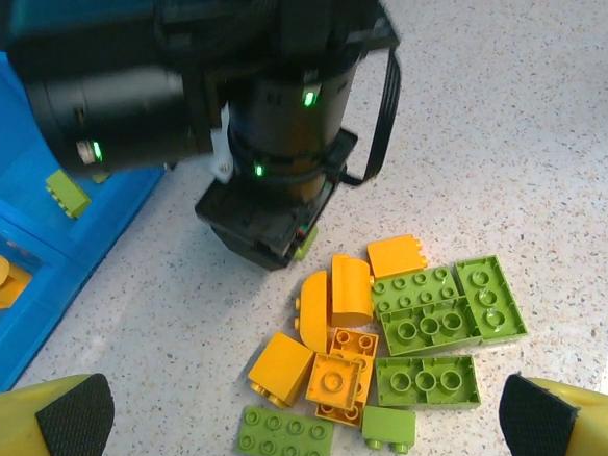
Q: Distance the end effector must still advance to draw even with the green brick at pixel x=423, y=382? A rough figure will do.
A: Along the gripper's pointing direction, the green brick at pixel x=423, y=382 lies ahead of the fingertips by 134 mm.
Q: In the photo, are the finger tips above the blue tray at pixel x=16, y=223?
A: No.
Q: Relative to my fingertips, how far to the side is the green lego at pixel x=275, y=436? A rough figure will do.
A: The left/right displacement of the green lego at pixel x=275, y=436 relative to the tool tip is 20 mm to the left.
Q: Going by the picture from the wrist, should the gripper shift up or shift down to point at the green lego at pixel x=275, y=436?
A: For the jaws to point directly at the green lego at pixel x=275, y=436, the camera frame direction is down.
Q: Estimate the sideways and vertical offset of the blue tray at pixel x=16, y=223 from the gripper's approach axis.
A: The in-plane displacement from the gripper axis to the blue tray at pixel x=16, y=223 amounts to 221 mm to the left and 48 mm down.
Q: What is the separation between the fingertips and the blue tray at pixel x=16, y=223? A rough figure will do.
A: The Euclidean distance from the gripper fingertips to the blue tray at pixel x=16, y=223 is 309 mm.
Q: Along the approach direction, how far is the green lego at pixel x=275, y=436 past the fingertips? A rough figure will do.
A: The approach depth from the fingertips to the green lego at pixel x=275, y=436 is about 120 mm.
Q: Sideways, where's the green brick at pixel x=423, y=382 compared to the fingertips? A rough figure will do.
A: The lateral move that lines the hand up with the green brick at pixel x=423, y=382 is 79 mm to the right.
